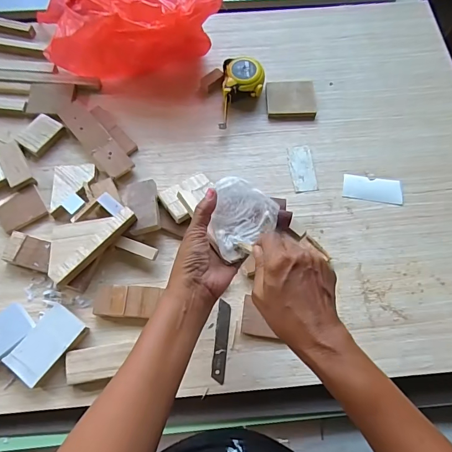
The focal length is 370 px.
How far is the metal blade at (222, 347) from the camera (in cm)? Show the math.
Endpoints: (225, 301), (217, 382)
Physical size ~ 10.7 cm
Size in the image = sqrt((225 - 217)**2 + (382 - 301)**2) = 81 px
Depth = focal length * physical size / size in the image = 370 * 10.7 / 81 = 48.9 cm
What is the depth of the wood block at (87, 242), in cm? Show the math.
Endpoints: (48, 276), (127, 207)
Physical size ~ 14.6 cm
Size in the image = sqrt((127 - 48)**2 + (276 - 207)**2) = 105 px
Depth = focal length * physical size / size in the image = 370 * 14.6 / 105 = 51.4 cm
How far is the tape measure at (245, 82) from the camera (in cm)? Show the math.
Endpoints: (229, 58), (224, 129)
Physical size ~ 11.8 cm
Size in the image = sqrt((229 - 224)**2 + (129 - 58)**2) = 71 px
Depth = focal length * physical size / size in the image = 370 * 11.8 / 71 = 61.5 cm
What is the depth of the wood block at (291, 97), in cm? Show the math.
Endpoints: (265, 99), (316, 99)
Physical size ~ 8.5 cm
Size in the image = 316 - 265 = 51 px
Depth = focal length * physical size / size in the image = 370 * 8.5 / 51 = 61.7 cm
